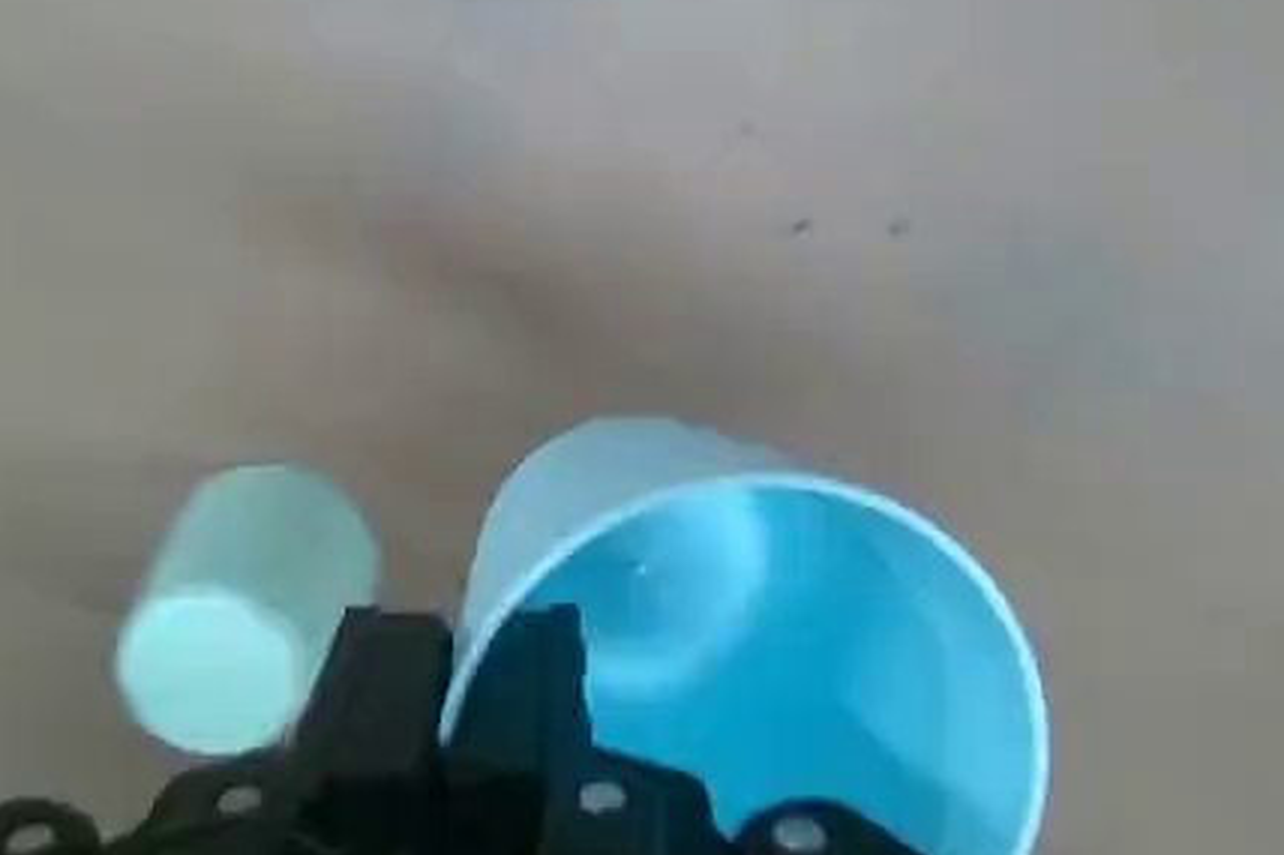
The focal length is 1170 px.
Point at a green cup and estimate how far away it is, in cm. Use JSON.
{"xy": [247, 610], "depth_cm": 33.8}
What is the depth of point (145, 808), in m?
0.445
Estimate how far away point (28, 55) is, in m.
0.388
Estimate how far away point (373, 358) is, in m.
0.405
